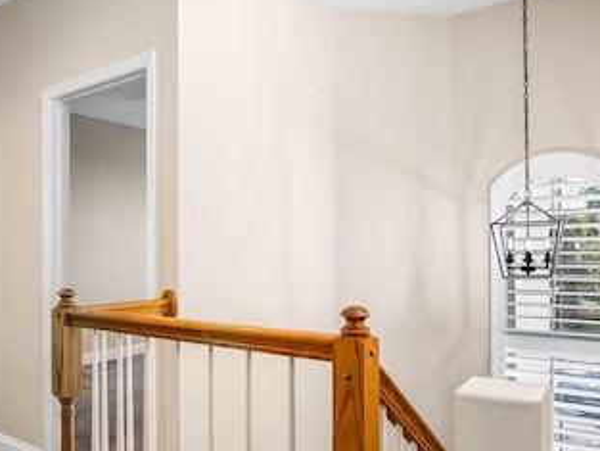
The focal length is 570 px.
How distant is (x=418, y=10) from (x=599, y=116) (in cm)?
122

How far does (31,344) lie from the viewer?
294 centimetres

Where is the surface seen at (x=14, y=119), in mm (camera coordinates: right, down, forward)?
(-1636, -600, 3153)

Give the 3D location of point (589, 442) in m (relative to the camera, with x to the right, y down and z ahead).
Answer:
(1.57, 1.20, 3.25)

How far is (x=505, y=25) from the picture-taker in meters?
3.70

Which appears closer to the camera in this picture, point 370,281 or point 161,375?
point 161,375

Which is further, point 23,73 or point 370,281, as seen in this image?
point 370,281

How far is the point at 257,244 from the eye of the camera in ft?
9.52

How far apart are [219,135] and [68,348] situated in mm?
1225

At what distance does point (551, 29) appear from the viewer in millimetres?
3567

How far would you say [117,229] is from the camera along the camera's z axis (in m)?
6.42

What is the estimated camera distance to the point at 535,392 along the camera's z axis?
2444 millimetres

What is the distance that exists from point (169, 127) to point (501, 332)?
2.31 m

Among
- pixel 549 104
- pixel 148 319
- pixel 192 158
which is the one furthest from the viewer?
pixel 549 104

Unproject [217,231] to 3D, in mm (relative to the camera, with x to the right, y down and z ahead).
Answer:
(-390, 31, 2621)

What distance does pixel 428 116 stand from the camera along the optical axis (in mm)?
3804

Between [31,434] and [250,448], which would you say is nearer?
[250,448]

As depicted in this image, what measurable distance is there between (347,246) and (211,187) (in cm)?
135

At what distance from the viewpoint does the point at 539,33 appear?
3.59 metres

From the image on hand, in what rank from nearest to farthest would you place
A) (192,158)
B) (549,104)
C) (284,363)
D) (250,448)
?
(250,448) < (192,158) < (284,363) < (549,104)

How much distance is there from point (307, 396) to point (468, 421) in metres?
1.07

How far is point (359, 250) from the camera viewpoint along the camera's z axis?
146 inches

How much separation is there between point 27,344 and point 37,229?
640mm
